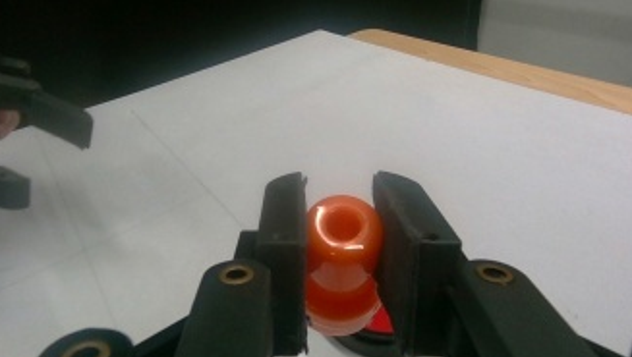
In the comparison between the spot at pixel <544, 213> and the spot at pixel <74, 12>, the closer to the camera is the spot at pixel <544, 213>.
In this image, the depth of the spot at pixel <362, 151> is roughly 13.2 inches.
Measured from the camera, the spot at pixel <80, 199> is 12.6 inches away.
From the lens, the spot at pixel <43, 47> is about 19.1 inches away.
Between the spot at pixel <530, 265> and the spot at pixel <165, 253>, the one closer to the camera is the spot at pixel <530, 265>.
